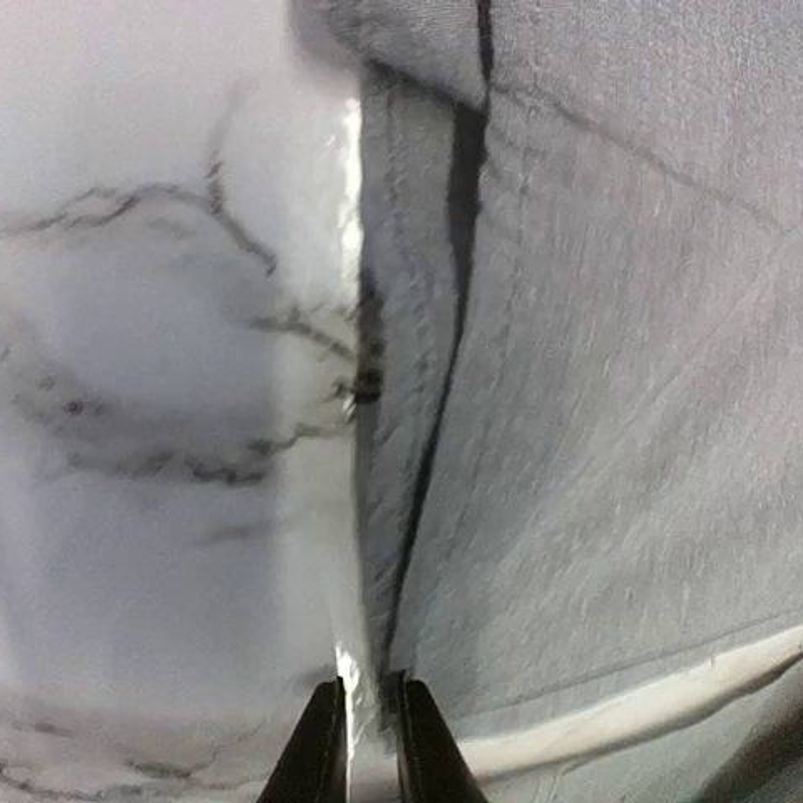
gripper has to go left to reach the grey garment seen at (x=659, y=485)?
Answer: no
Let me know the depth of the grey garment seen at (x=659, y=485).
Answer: roughly 0.104 meters
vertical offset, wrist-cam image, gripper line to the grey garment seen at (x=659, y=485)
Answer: up 0.030 meters
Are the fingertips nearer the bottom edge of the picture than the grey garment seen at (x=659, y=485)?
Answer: yes
